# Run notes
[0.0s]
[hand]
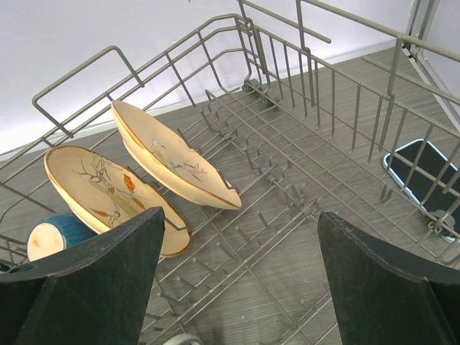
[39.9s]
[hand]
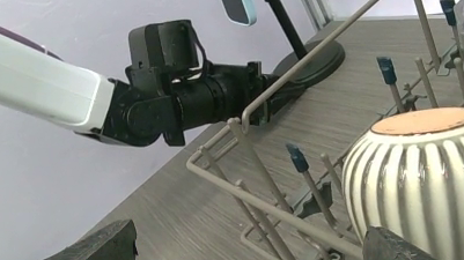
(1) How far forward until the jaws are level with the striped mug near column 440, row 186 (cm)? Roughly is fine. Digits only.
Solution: 5
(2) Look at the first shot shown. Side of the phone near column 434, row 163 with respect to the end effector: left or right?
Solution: right
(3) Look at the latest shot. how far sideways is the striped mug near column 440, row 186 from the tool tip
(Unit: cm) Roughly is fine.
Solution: 9 right
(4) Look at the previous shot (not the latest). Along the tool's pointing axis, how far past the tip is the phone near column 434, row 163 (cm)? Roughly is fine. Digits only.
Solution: 21
